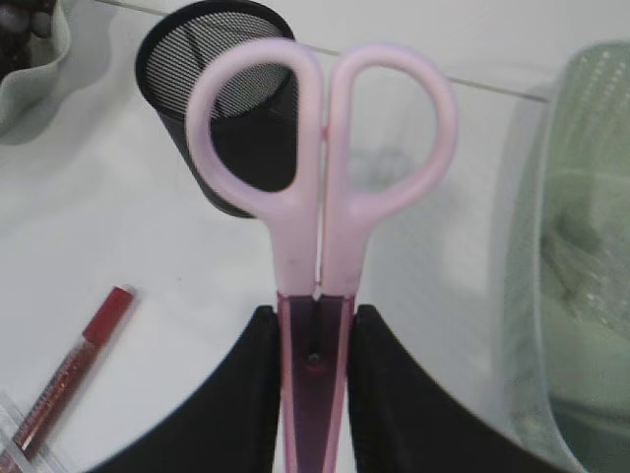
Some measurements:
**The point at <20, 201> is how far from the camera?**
~33.6 cm

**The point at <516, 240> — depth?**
~25.8 cm

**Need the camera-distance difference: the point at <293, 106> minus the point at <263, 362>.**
~16.2 cm

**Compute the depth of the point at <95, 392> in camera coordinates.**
~27.6 cm

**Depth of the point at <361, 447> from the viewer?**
~9.9 cm

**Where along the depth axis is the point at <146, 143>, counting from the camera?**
~35.0 cm

